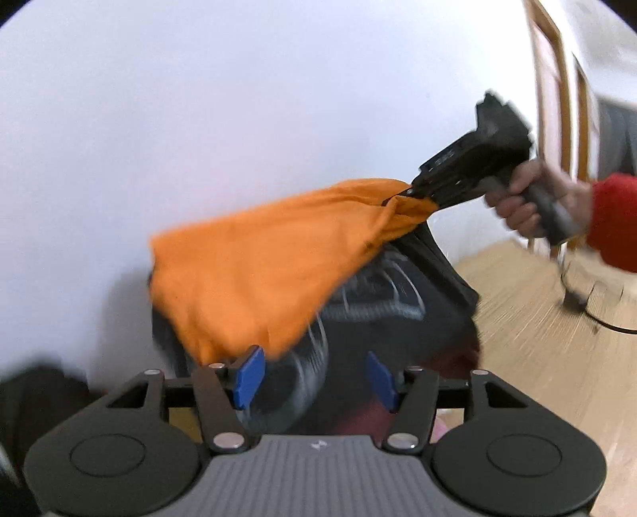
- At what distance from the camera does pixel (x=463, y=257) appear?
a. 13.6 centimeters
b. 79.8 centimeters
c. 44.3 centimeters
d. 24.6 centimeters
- b
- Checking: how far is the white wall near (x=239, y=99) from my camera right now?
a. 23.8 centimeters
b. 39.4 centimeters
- b
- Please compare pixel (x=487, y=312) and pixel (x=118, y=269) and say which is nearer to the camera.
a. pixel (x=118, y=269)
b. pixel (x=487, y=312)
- a
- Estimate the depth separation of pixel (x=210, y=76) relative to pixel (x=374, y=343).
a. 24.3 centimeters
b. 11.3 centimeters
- b
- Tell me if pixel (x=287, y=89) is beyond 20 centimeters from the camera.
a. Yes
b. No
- a
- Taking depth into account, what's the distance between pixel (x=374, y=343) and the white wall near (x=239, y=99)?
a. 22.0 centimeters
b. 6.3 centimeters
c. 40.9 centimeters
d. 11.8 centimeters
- c
